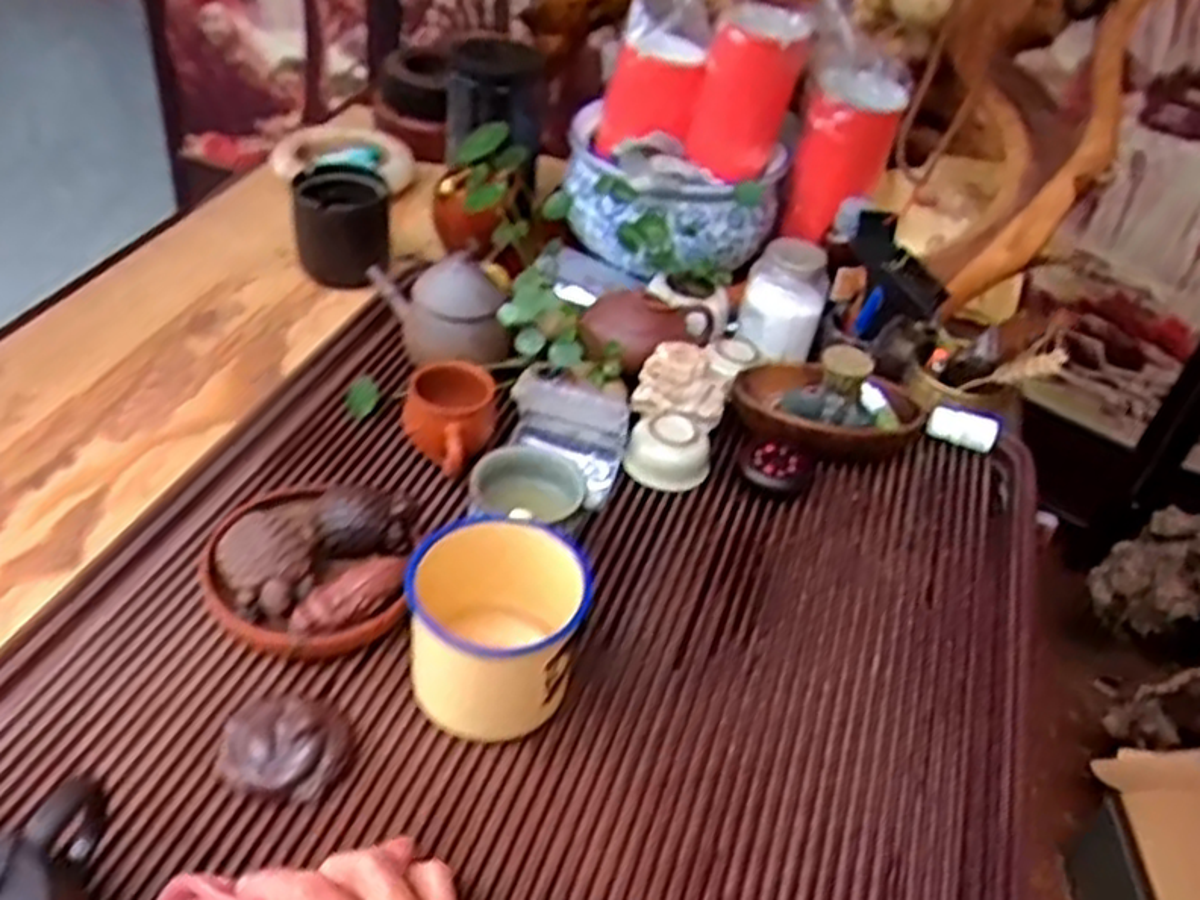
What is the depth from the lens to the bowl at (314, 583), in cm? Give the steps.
Edges: (198, 569), (406, 569)
Real size parallel to the image plane: about 12.6 cm
Apparent size = 406 - 198 = 208 px
Focal length: about 1020 px
Depth = focal length * real size / apparent size = 1020 * 12.6 / 208 = 61.8 cm
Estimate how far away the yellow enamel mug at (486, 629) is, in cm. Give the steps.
Edges: (494, 518), (494, 743)
Real size parallel to the image plane: about 12.9 cm
Apparent size = 743 - 518 = 225 px
Depth = focal length * real size / apparent size = 1020 * 12.9 / 225 = 58.5 cm
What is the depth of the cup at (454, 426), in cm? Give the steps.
Edges: (448, 360), (449, 478)
Real size parallel to the image plane: about 8.3 cm
Apparent size = sqrt((449 - 448)^2 + (478 - 360)^2) = 118 px
Depth = focal length * real size / apparent size = 1020 * 8.3 / 118 = 71.7 cm
